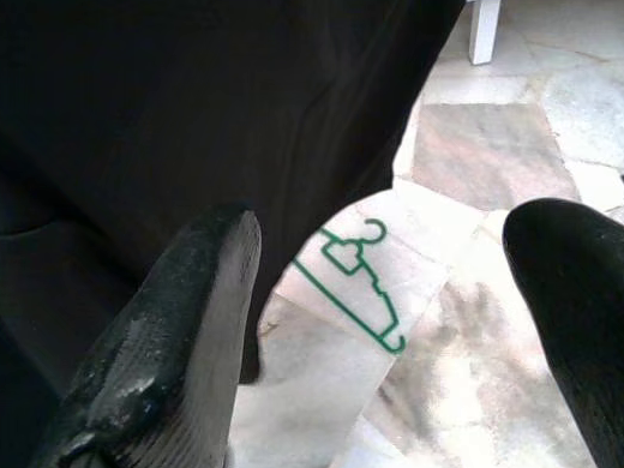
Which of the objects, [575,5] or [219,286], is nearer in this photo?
[219,286]

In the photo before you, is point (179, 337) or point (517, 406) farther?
point (517, 406)

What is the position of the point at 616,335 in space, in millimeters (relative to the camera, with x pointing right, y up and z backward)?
(41, -14, -65)

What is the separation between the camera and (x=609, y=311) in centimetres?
6.7

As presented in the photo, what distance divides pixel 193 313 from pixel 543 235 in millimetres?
63

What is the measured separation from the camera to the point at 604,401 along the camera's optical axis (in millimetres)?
68

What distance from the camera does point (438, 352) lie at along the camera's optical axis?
68.4 cm

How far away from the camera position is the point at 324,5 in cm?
24.7

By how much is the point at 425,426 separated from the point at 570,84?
657 millimetres

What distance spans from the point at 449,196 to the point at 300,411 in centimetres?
42.1

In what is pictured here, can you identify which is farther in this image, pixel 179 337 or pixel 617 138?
pixel 617 138

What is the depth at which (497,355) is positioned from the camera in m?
0.670

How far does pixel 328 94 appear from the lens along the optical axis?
0.967 feet

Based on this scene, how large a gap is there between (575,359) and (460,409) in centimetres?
62.0

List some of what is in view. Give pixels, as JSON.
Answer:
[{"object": "green hanger", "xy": [357, 283]}]

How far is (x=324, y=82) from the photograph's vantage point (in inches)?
11.19

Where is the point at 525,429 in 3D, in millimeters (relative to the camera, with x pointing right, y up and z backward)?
(272, -249, -612)

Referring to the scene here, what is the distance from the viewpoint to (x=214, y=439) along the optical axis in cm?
6.6
